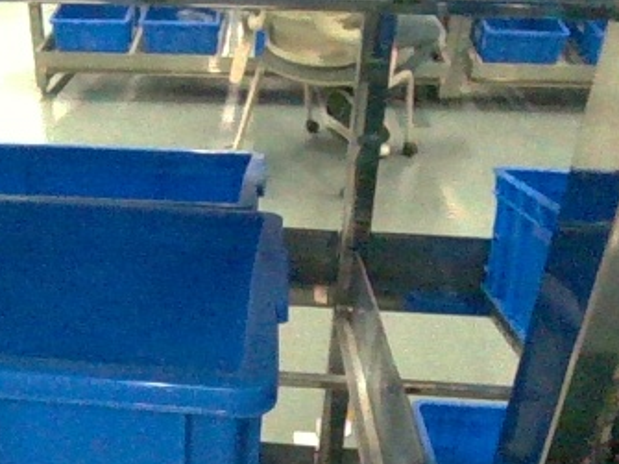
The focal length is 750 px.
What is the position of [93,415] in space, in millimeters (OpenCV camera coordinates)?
(-101, 86, 336)

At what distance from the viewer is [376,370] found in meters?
0.746

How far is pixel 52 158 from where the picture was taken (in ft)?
3.240

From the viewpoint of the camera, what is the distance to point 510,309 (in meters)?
0.947

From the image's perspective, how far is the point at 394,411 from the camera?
2.130 feet

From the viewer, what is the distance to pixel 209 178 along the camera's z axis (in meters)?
0.989

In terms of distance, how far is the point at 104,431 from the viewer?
0.340 meters

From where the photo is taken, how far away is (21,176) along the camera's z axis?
3.233 feet

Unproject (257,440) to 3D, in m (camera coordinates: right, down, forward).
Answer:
(-0.027, 0.106, 0.373)

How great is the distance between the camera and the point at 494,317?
1.006 meters

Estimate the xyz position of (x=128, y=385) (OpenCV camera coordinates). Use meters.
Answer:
(-0.081, 0.069, 0.324)

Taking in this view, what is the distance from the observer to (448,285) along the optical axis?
105.2 cm
